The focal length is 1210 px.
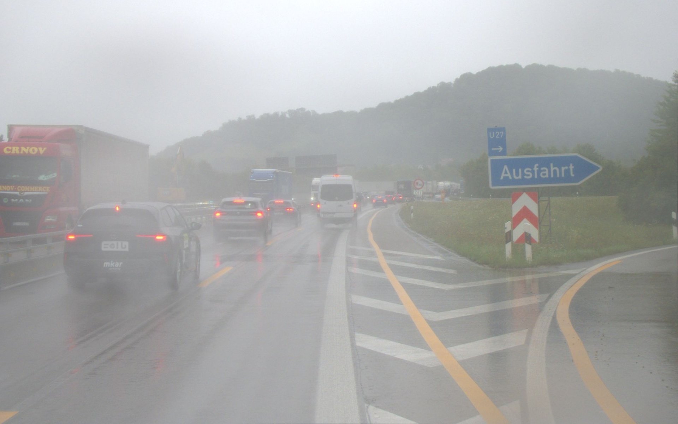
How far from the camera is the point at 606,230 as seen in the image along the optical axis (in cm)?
2818

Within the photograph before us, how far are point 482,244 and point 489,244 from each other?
196 millimetres

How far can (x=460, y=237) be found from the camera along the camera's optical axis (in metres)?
28.7

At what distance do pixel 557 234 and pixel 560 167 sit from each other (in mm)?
8626

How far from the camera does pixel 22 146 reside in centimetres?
4071

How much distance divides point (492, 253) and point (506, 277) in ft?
2.10

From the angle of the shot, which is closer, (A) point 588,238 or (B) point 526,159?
(A) point 588,238

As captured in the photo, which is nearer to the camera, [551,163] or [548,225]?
[548,225]

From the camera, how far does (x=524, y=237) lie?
28518 millimetres

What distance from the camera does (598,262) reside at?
2816 cm

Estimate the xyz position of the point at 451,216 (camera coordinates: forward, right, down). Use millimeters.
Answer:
(28747, 2719, 209)

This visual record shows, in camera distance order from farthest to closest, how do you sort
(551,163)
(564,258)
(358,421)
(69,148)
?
1. (69,148)
2. (551,163)
3. (564,258)
4. (358,421)

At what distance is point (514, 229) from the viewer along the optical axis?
28539mm

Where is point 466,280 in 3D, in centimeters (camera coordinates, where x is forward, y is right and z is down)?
(2864, 307, 171)

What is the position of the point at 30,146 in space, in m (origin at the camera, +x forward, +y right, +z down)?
(40.71, -10.31, -2.03)

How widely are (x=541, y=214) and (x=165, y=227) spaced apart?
1293 cm

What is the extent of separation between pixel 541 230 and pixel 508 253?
0.94 meters

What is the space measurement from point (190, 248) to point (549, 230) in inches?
456

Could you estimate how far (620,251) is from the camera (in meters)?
31.1

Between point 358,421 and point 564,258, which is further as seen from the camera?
point 564,258

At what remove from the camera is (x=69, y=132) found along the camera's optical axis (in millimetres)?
41787

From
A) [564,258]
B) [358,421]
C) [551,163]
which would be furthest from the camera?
[551,163]

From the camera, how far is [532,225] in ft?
93.5
